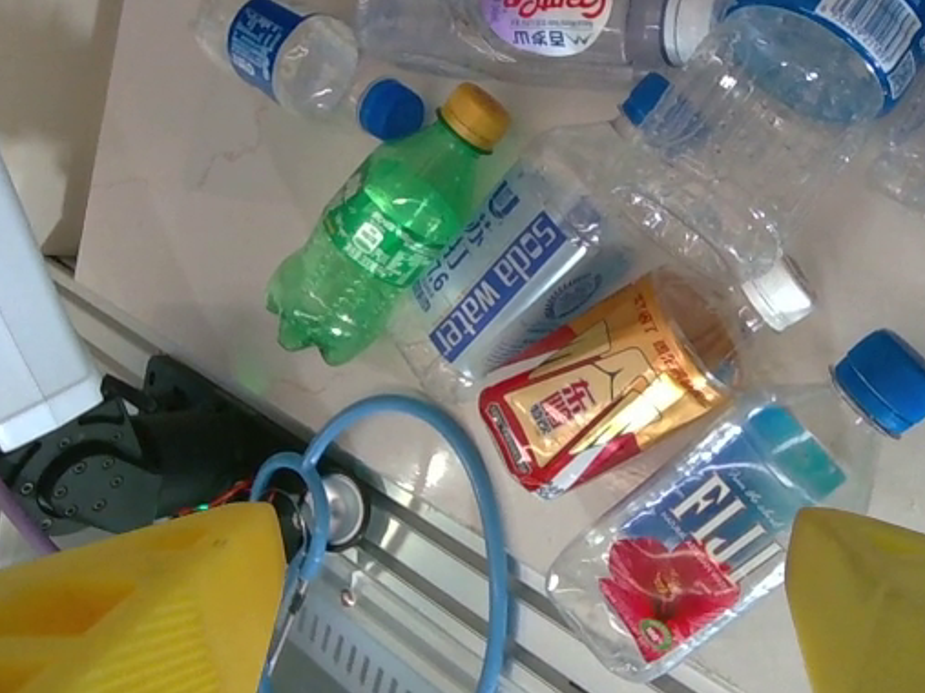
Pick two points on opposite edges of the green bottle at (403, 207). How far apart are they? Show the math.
Physical span ≈ 16.2 cm
Opposite edges: (288, 349), (493, 97)
Span in the image = √((493 - 288)² + (349 - 97)²) = 325 px
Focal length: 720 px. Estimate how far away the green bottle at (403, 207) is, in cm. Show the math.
Distance from the camera = focal length · physical span / span in the image = 720 · 16.2 / 325 = 35.9 cm
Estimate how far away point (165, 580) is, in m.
0.070
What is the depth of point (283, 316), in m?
0.360
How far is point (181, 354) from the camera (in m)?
0.505
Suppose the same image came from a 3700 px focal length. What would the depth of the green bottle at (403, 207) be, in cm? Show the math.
Distance from the camera = focal length · physical span / span in the image = 3700 · 16.2 / 325 = 184.4 cm
